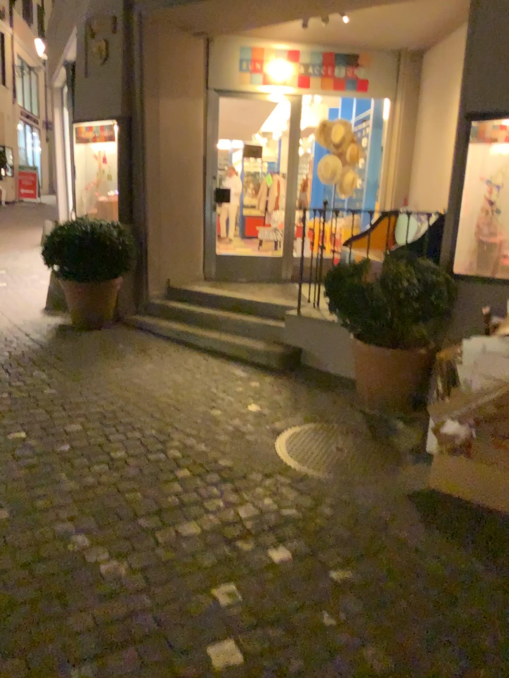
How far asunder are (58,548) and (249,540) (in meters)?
0.74

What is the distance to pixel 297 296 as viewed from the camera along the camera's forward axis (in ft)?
15.5

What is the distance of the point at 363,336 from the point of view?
372 centimetres

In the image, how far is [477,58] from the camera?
3.34 meters

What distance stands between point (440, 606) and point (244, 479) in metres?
1.08

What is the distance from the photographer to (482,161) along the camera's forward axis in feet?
11.6

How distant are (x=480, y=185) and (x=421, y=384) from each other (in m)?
1.33

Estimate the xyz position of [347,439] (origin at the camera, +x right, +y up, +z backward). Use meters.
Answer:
(0.56, -0.64, -3.32)

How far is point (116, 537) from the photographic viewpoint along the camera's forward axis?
2.22m

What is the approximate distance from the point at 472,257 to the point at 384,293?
0.60m

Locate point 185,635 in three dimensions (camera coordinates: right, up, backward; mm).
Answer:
(-211, -948, -1745)

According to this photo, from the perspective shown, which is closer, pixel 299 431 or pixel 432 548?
pixel 432 548

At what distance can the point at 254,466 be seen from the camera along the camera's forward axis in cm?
291

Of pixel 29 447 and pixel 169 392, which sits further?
pixel 169 392

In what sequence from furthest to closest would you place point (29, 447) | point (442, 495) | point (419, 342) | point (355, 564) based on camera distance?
point (419, 342) > point (29, 447) > point (442, 495) > point (355, 564)

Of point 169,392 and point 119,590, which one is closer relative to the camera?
point 119,590

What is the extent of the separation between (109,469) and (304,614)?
1.27 metres

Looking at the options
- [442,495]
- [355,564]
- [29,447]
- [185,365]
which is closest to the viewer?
[355,564]

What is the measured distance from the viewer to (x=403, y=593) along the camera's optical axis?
205 centimetres

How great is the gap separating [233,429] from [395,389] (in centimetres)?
109

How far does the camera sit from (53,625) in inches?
70.0

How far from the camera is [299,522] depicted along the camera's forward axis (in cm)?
243

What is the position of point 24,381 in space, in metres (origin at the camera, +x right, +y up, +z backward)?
(-1.53, -0.33, -3.74)
